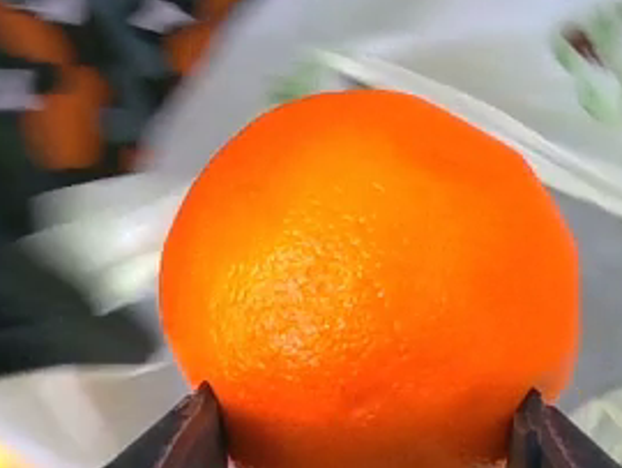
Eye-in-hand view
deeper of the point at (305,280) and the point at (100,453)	point at (100,453)
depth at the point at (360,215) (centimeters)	14
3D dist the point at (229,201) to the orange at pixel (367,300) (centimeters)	3
